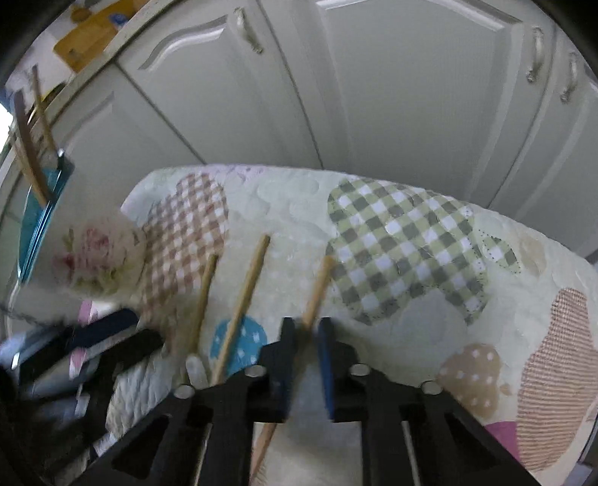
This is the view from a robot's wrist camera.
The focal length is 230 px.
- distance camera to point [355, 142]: 0.47 m.
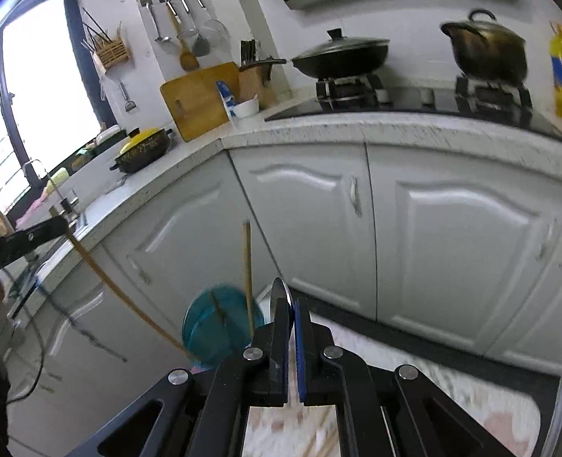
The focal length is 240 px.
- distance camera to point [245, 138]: 0.61 m.
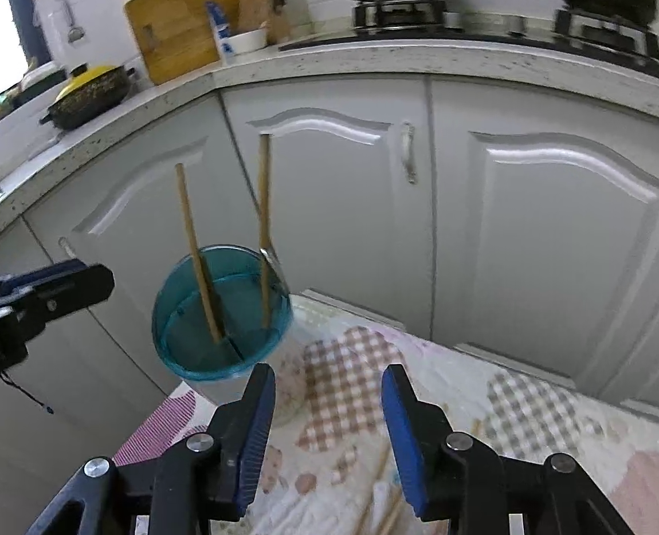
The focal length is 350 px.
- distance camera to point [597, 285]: 0.47 m.
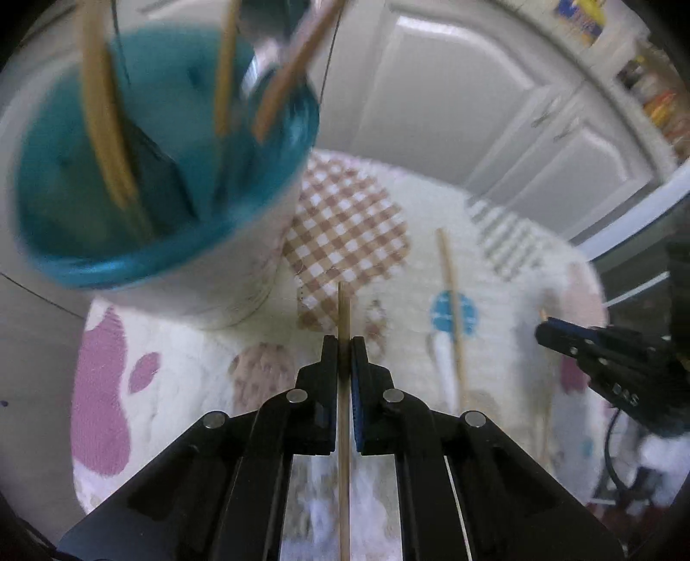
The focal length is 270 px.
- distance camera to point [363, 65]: 0.34 m.
